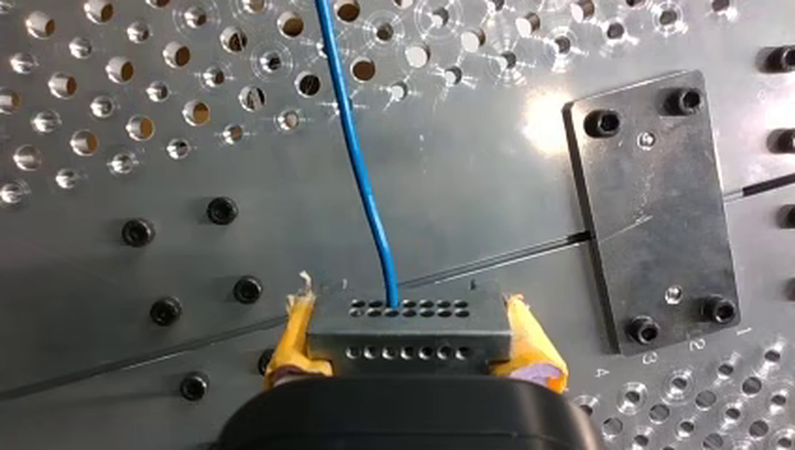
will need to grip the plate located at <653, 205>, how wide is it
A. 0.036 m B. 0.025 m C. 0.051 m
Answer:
C
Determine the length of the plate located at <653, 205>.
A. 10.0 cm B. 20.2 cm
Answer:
A
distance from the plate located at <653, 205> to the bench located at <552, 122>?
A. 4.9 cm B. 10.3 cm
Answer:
A
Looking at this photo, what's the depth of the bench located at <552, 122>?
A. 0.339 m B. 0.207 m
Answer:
B
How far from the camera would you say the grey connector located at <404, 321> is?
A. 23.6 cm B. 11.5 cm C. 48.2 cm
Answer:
B
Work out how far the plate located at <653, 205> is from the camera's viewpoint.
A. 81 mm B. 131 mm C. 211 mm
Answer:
C
